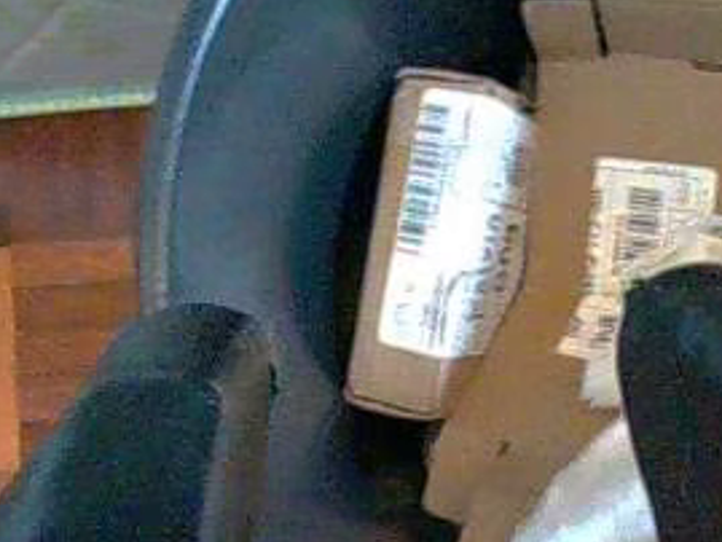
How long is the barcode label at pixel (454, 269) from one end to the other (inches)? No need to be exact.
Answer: Looks like 4 in.
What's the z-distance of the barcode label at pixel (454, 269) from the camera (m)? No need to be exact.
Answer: Approximately 0.40 m.
